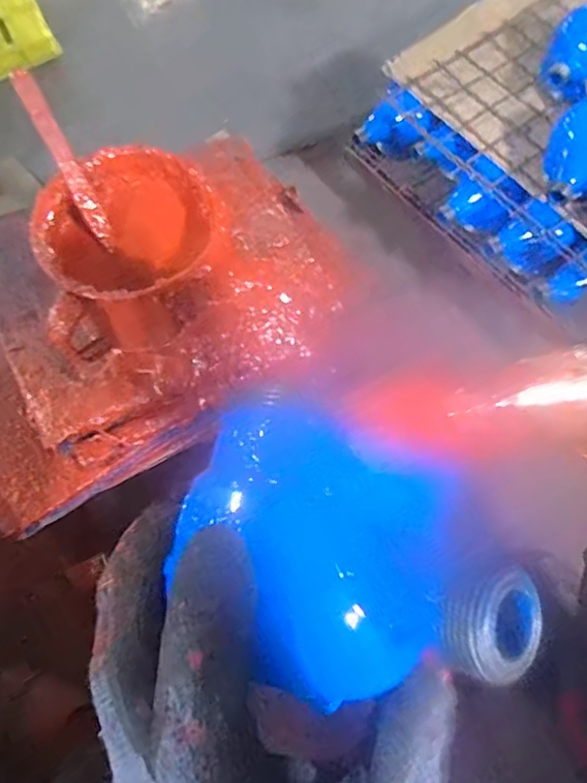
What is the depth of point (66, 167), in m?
0.44
